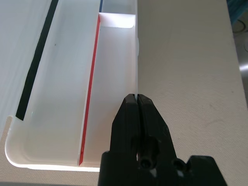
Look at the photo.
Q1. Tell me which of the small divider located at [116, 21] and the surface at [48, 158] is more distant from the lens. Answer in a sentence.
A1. The small divider located at [116, 21], it's more distant.

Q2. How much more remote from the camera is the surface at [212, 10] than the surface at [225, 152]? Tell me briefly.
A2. By about 5.7 centimeters.

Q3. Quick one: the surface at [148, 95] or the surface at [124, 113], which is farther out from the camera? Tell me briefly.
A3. The surface at [148, 95].

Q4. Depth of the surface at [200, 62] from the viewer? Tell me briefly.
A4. Around 15.5 centimeters.

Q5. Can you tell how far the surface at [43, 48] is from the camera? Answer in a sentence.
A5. It's roughly 14.9 centimeters from the lens.

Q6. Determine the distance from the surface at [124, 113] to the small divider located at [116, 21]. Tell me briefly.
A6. Around 11.0 centimeters, point to point.

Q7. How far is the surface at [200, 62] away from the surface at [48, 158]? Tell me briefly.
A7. Around 16.2 centimeters.

